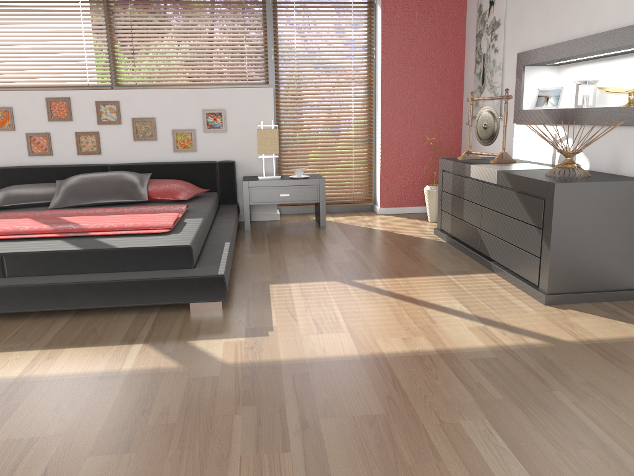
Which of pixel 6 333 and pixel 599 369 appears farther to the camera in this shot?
pixel 6 333

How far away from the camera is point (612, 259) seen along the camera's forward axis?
2.75 metres

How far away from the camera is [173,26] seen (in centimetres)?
497

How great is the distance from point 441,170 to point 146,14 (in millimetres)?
2977

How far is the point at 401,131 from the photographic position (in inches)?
205

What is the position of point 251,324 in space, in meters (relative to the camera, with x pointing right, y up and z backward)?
(-0.31, -0.40, -2.56)

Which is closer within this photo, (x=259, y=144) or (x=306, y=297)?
(x=306, y=297)

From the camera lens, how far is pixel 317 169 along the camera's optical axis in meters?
5.39

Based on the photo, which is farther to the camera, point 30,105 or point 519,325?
point 30,105

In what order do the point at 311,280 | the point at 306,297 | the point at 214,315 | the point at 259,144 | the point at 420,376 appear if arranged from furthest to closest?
1. the point at 259,144
2. the point at 311,280
3. the point at 306,297
4. the point at 214,315
5. the point at 420,376

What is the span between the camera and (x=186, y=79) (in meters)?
5.06

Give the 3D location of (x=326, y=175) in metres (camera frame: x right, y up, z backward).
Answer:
(0.09, 0.62, -5.39)

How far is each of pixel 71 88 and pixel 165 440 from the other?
166 inches

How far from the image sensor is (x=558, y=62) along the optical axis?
3.83 metres

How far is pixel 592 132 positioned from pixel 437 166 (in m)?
2.13

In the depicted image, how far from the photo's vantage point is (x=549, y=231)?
270cm

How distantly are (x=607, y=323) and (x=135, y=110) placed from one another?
401 centimetres

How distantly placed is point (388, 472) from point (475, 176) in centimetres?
248

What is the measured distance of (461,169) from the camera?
150 inches

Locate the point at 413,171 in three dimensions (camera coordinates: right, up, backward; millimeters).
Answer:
(936, 637, -5306)

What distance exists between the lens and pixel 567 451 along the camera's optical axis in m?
1.55

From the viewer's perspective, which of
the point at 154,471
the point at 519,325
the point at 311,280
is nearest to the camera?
the point at 154,471

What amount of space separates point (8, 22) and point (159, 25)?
4.28 feet
